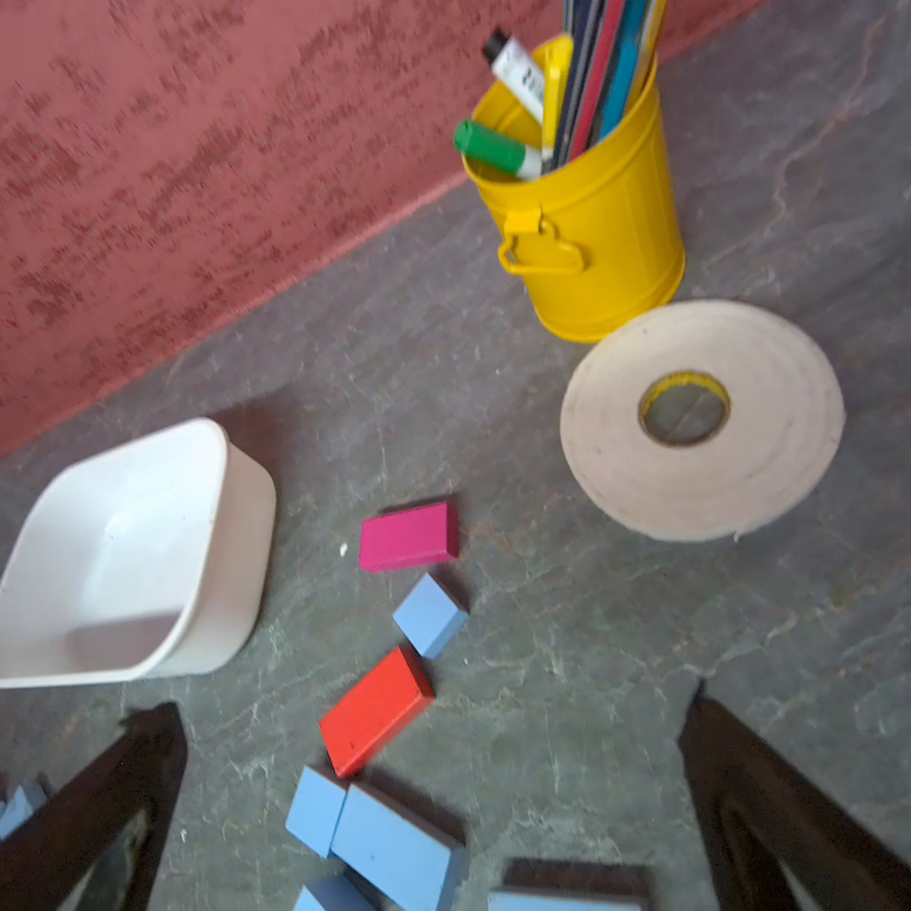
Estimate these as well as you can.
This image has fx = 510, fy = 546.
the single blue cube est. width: 3.2 centimeters
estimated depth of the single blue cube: 27.3 centimeters
